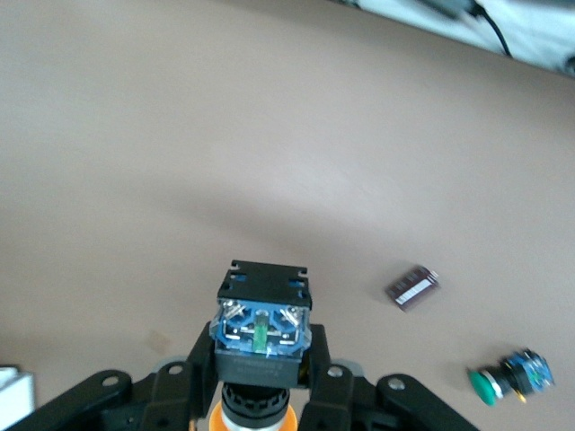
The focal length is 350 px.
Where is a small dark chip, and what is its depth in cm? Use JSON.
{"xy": [411, 287], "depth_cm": 39.5}
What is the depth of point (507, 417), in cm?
41.9
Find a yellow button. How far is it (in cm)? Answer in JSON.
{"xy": [261, 331], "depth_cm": 12.8}
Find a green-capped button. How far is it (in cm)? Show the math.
Pixel: (504, 378)
Edges: (476, 393), (548, 365)
Apparent span = √((548 − 476)² + (393 − 365)²) = 77 px
Physical span ≈ 8.4 cm
Distance from the camera = focal length × physical span / apparent span = 350 × 8.4 / 77 = 38.2 cm
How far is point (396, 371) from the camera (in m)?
0.422
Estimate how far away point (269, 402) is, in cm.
13.9
